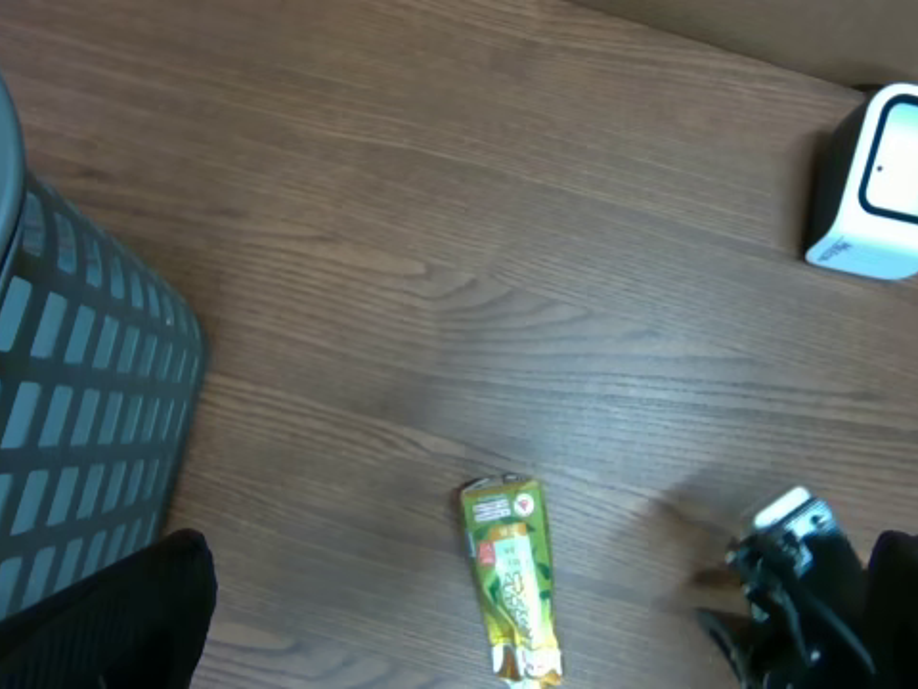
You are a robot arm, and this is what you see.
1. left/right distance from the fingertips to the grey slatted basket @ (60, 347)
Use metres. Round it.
Left 0.19 metres.
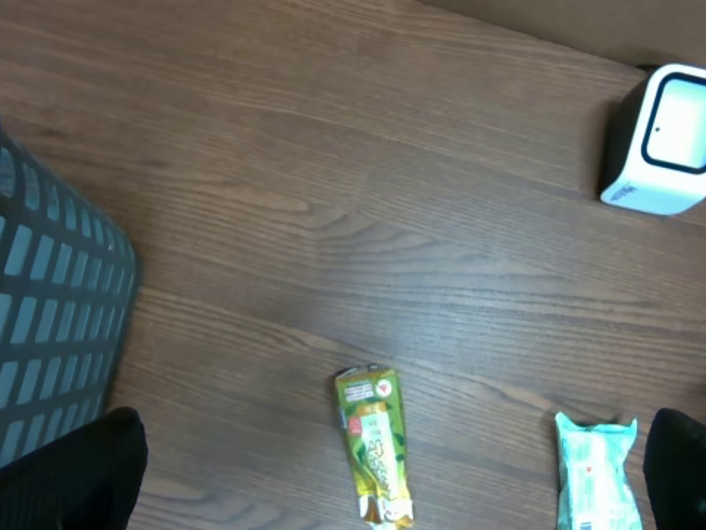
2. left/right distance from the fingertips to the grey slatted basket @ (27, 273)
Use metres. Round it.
Left 0.19 metres.
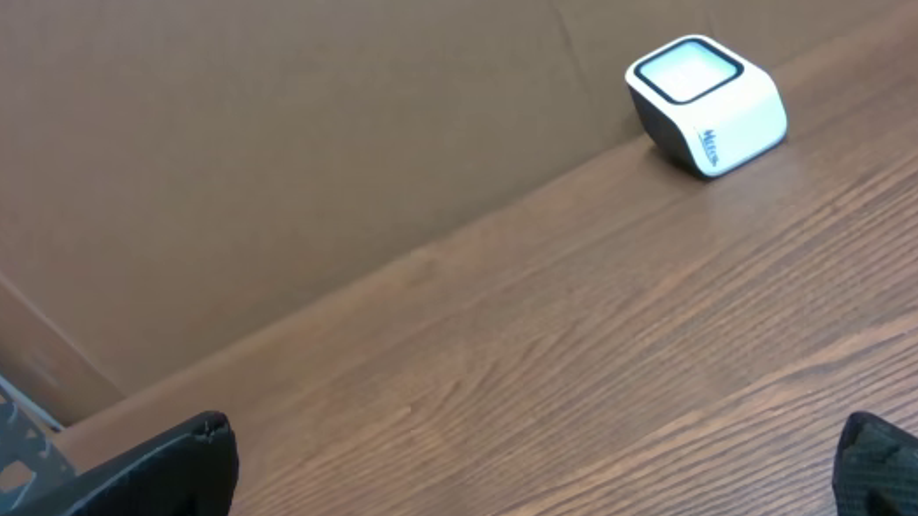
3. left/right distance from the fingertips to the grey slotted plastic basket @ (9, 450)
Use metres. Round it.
Left 0.26 metres.
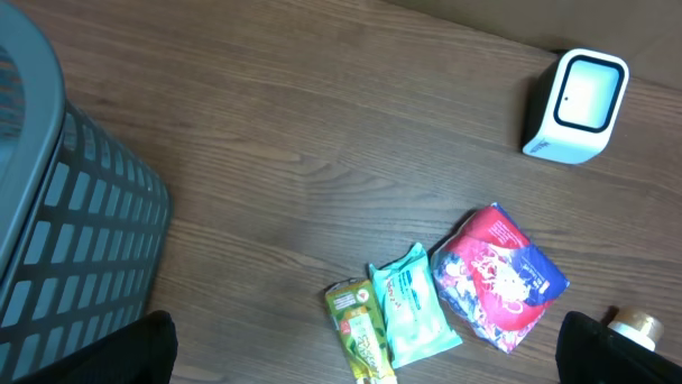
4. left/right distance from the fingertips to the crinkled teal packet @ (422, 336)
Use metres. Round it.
Right 0.07 metres.
